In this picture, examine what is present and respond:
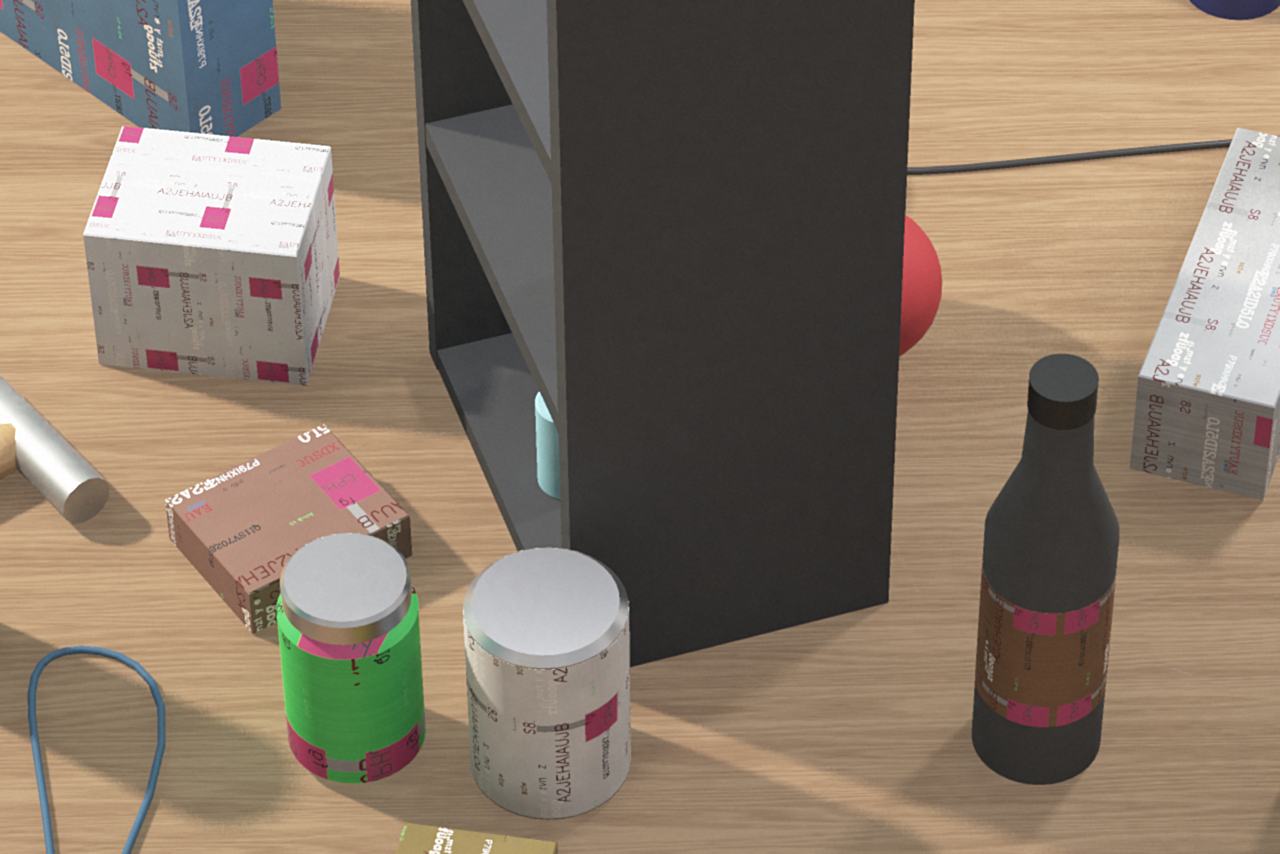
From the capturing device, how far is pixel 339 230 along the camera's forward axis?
242.0cm

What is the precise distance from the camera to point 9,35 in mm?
2531

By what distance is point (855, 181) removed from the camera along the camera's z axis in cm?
203.0

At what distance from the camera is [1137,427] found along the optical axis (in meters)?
2.269

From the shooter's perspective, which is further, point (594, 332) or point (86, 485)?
point (86, 485)

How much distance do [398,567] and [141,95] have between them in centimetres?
46.1

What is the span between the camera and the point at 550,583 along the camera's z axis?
208.6 cm

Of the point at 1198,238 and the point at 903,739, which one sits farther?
the point at 1198,238

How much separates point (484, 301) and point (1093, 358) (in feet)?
1.010

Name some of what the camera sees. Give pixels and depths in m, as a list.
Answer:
- bottle [1047, 590]: 2.054 m
- box [1220, 339]: 2.263 m

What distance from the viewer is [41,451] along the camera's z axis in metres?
2.269

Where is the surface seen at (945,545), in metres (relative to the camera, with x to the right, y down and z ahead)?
(0.148, 0.057, 2.255)

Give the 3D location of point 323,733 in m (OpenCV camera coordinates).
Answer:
(-0.144, 0.139, 2.120)

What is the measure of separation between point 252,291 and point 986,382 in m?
0.369

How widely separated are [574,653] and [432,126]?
0.307 m

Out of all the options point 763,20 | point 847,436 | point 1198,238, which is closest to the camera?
point 763,20

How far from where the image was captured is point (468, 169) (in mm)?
2207

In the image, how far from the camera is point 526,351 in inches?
83.66
